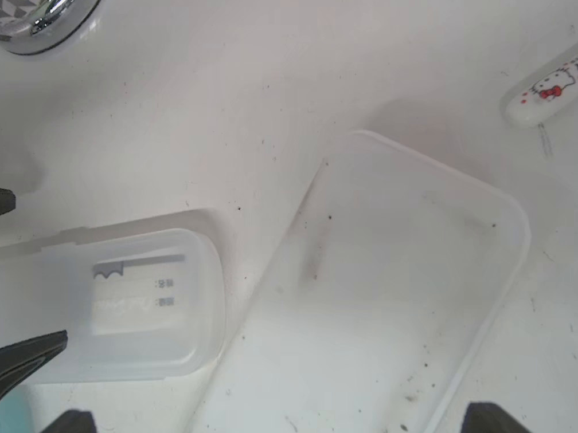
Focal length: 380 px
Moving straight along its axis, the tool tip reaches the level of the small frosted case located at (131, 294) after 0.12 m.
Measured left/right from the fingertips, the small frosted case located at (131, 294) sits 0.07 m to the left.
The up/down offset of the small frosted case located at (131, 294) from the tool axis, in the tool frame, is 0.07 m down.
